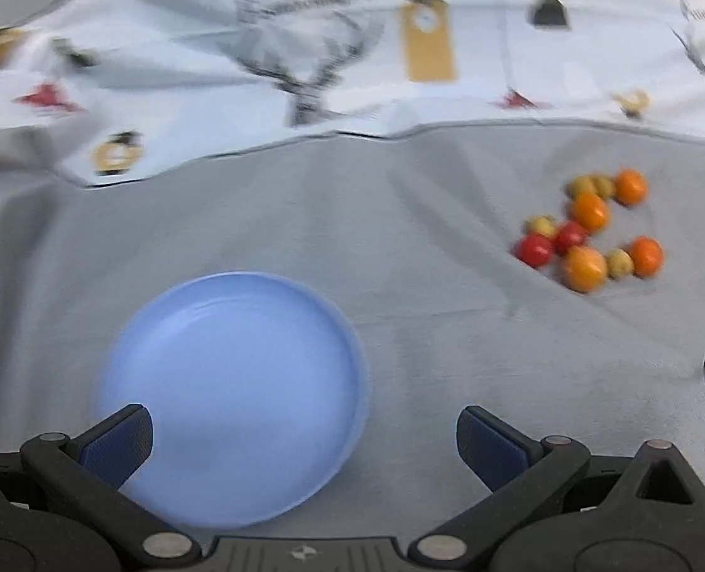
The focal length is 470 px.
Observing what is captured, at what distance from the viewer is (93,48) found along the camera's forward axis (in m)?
0.433

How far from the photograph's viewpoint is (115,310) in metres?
0.366

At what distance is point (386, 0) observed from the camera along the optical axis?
0.473m

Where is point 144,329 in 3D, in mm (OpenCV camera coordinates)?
(-162, 33, 339)

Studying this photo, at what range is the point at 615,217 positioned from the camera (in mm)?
416

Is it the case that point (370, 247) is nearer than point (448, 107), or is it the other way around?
point (370, 247)

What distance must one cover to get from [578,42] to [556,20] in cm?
4.1

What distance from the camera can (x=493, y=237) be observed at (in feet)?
1.319

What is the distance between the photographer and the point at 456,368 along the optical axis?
0.338 meters

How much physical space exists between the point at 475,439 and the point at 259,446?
21.3 cm

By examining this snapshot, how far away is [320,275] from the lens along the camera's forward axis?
388 mm

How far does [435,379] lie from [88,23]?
0.525 m

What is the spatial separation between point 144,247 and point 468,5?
45.6cm

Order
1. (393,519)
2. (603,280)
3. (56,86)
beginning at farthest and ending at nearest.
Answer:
(56,86), (603,280), (393,519)

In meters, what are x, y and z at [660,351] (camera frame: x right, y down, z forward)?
(0.264, 0.053, 0.336)

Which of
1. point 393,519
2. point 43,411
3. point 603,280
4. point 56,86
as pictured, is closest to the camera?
point 393,519

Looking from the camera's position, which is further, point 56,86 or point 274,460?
point 56,86

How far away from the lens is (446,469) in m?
0.293

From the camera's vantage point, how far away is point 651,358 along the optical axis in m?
0.333

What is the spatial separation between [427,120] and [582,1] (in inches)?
11.31

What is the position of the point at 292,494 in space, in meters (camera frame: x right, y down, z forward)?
(-0.036, 0.133, 0.277)

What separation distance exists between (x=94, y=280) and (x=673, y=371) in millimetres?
519

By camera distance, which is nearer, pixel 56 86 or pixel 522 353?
pixel 522 353
